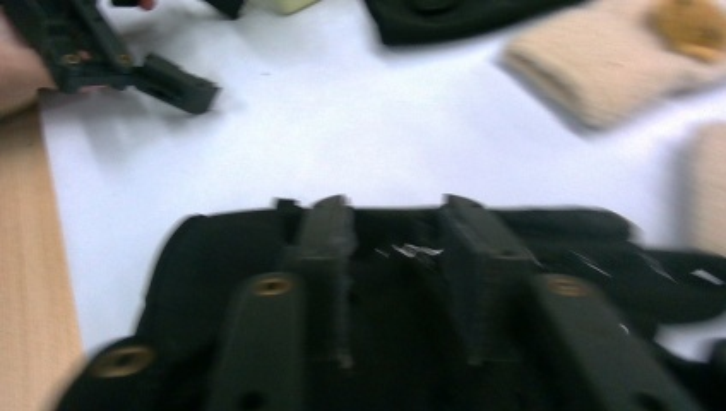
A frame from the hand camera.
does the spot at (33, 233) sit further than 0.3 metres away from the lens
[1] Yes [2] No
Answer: [2]
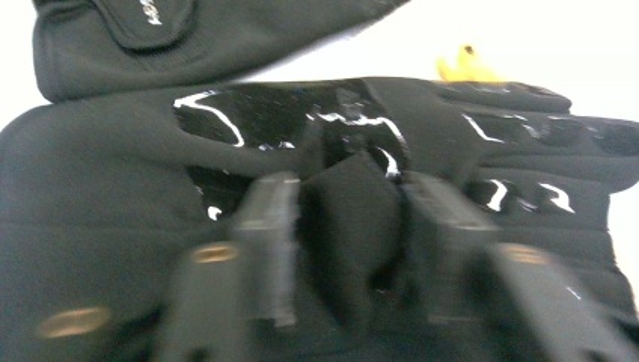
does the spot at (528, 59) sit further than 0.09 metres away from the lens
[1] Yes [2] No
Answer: [1]
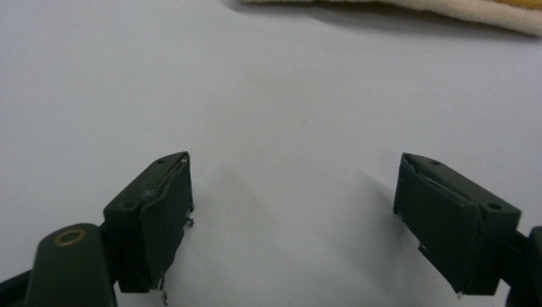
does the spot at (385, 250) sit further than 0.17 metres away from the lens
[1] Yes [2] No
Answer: [2]
